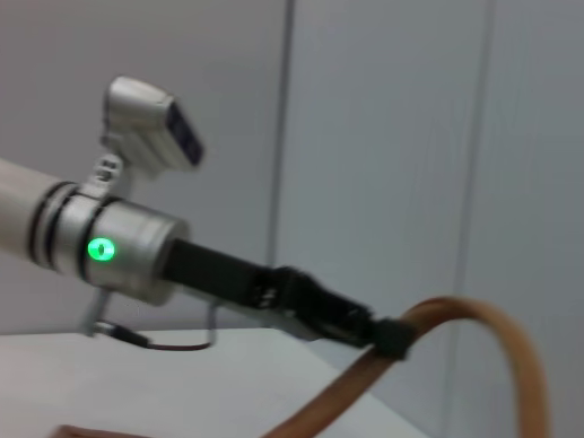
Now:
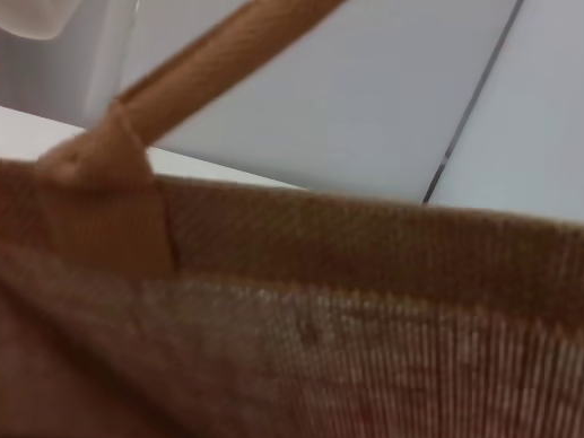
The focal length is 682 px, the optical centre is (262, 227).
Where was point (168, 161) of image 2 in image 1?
[13, 339]
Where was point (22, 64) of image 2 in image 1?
out of view
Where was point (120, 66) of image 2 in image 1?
out of view
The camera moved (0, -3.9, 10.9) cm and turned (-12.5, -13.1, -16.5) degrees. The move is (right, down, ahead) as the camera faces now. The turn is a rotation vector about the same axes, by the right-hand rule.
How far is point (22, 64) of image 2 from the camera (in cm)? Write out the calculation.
Match in image 1: out of view, so can't triangulate
Depth by eye ≈ 90.2 cm
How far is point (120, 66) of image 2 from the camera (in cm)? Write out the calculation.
Match in image 1: out of view, so can't triangulate
Depth by eye ≈ 72.3 cm
